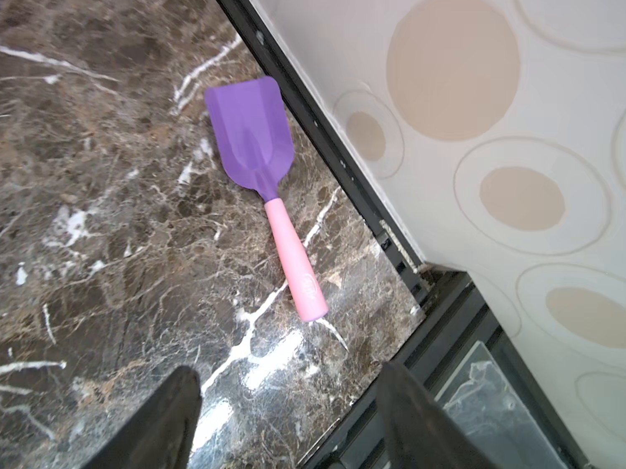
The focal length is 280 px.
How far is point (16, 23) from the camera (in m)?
0.22
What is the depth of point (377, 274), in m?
0.28
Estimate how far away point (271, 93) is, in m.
0.24
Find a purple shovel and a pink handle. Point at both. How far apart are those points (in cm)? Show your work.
Purple shovel: pixel (244, 106), depth ≈ 23.8 cm
Pink handle: pixel (305, 290), depth ≈ 23.0 cm
Difference in the image plane ≈ 15.3 cm
Depth difference = 23.8 - 23.0 = 0.8 cm
Straight-line distance = √(difference in the image plane² + depth difference²) = √(15.3² + 0.8²) = 15.3 cm
